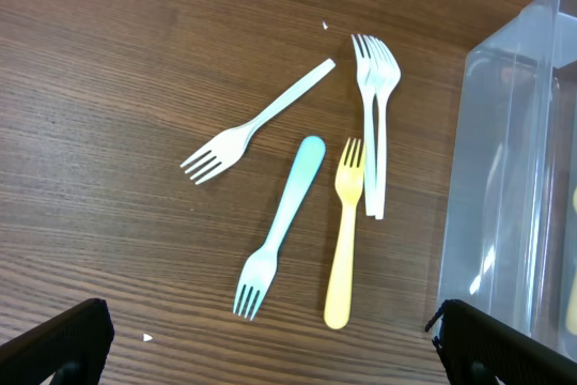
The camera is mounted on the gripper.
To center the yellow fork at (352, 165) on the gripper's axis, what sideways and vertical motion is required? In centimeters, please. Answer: It's 6.6 centimeters to the right and 4.0 centimeters down in the gripper's frame.
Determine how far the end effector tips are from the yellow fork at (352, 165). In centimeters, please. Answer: 22.7 centimeters away.
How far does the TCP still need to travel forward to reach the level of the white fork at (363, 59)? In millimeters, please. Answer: About 256 millimeters.
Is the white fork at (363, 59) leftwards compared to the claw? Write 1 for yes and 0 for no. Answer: 0
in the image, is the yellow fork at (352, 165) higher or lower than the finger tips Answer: The yellow fork at (352, 165) is higher in the image.
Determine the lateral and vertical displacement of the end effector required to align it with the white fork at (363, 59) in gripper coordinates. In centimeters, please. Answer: The sideways and vertical offset from the gripper's axis to the white fork at (363, 59) is 7.7 centimeters to the right and 4.4 centimeters up.
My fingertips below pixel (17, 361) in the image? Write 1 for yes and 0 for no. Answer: 0.
